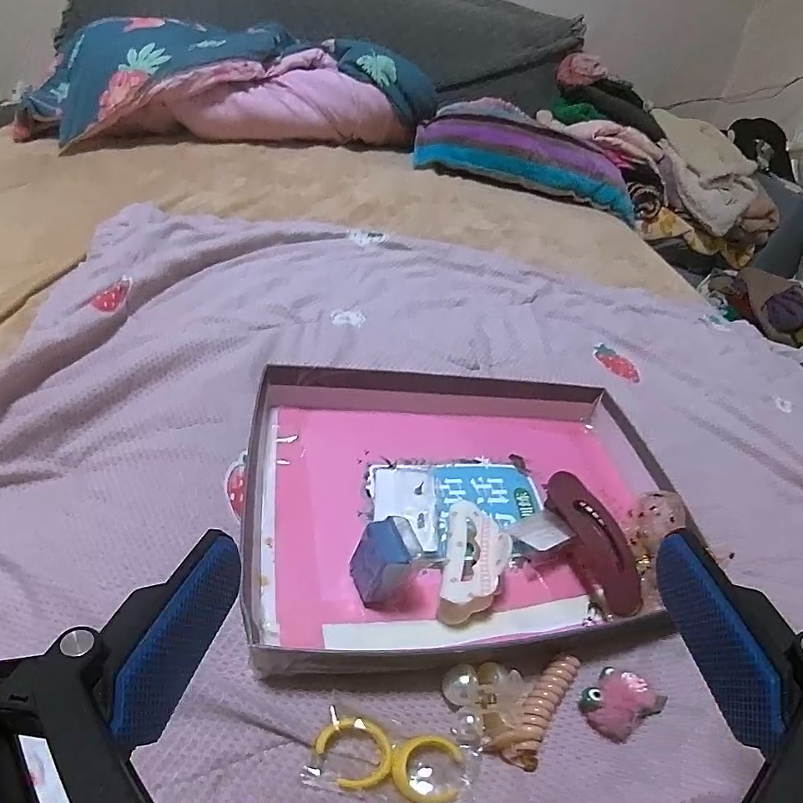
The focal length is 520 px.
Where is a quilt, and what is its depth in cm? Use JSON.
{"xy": [246, 90], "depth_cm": 100.5}
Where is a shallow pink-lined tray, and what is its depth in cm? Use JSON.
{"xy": [313, 499], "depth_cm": 32.6}
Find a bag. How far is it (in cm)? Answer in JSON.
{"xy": [392, 762], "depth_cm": 19.8}
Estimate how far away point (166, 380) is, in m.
0.36
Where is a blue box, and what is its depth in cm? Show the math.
Location: (384, 562)
Edges: (360, 539), (406, 585)
Size in the image = √((406 − 360)² + (585 − 539)²) = 65 px
True size ≈ 3.5 cm
Depth = focal length × true size / size in the image = 520 × 3.5 / 65 = 28.0 cm
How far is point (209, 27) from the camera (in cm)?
104.2
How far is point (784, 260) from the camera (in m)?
1.68
